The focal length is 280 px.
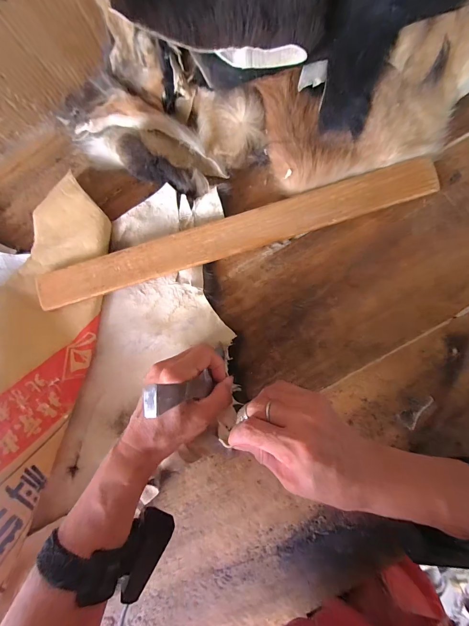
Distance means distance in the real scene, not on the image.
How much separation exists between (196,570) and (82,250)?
40.9 centimetres

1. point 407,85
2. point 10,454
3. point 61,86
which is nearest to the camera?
point 10,454

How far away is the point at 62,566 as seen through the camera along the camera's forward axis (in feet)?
0.71

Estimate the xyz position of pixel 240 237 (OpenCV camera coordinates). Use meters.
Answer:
(0.007, -0.091, 0.339)

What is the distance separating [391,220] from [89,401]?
429mm

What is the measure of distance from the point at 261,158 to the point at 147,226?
17.0 centimetres

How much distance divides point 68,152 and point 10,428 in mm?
373

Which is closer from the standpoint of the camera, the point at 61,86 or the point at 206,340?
the point at 206,340

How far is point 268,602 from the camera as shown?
310mm

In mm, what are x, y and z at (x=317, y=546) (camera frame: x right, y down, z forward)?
(93, 261, 312)

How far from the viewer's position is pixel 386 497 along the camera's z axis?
21.9 centimetres

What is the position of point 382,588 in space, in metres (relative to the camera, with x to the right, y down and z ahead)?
(0.171, 0.319, 0.323)

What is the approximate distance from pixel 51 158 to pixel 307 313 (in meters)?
0.43

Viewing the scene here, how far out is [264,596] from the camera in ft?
1.02

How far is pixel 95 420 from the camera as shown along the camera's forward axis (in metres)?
0.35

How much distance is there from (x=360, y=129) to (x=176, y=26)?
0.21 m

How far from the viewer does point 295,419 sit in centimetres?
22.3

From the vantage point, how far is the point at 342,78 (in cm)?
29.9

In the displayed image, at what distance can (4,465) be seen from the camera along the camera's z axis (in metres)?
0.28

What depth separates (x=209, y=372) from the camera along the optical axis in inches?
11.78

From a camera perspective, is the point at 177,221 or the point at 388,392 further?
the point at 177,221

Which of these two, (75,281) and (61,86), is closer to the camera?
(75,281)

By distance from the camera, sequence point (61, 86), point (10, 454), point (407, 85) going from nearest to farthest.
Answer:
point (10, 454), point (407, 85), point (61, 86)
